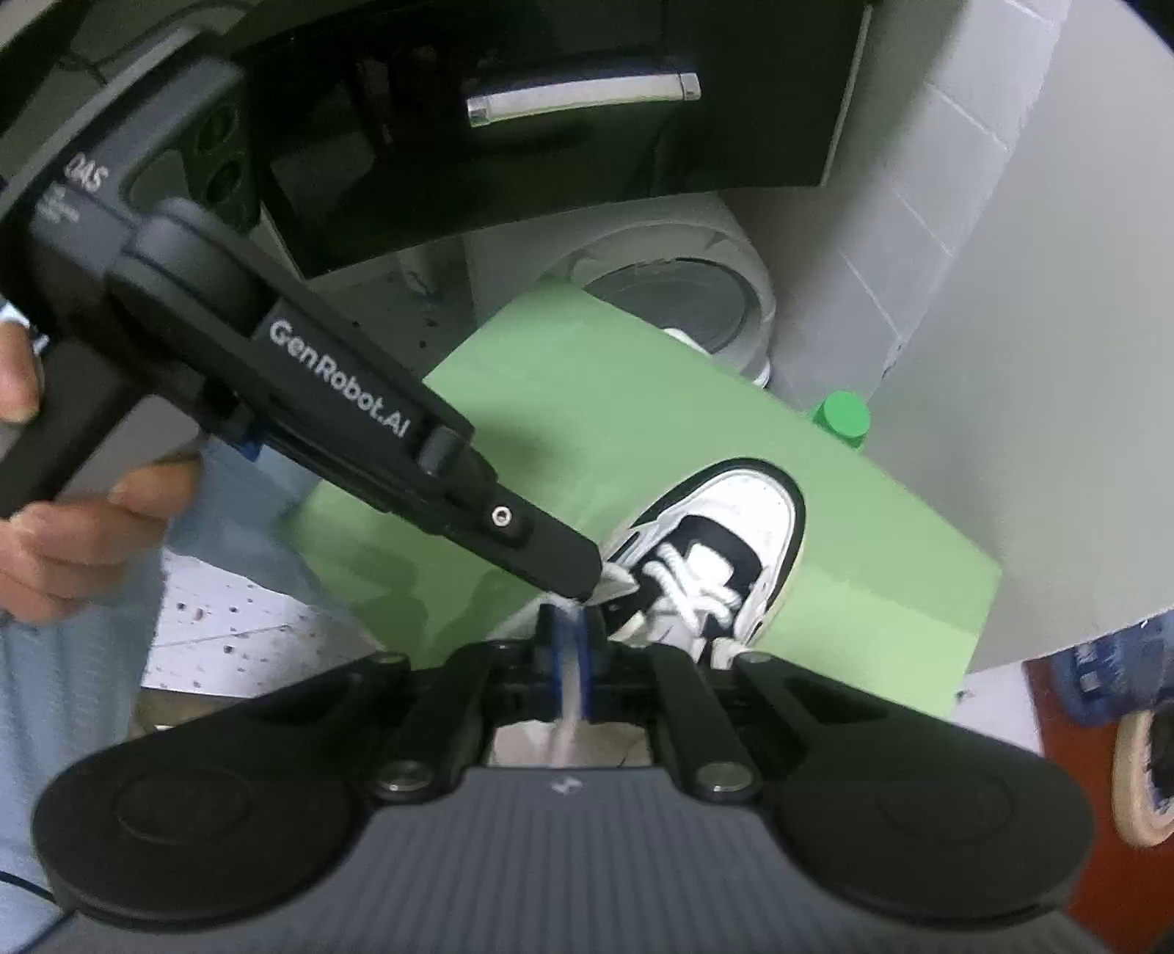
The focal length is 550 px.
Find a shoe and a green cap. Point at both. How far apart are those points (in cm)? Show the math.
Shoe: at (695, 577), depth ≈ 23.7 cm
Green cap: at (841, 412), depth ≈ 42.5 cm
Difference across the image ≈ 21.0 cm
Depth difference = 42.5 - 23.7 = 18.8 cm
Straight-line distance = √(difference across the image² + depth difference²) = √(21.0² + 18.8²) = 28.2 cm
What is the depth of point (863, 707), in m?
0.07
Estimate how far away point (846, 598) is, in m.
0.32
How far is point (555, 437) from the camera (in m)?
0.38
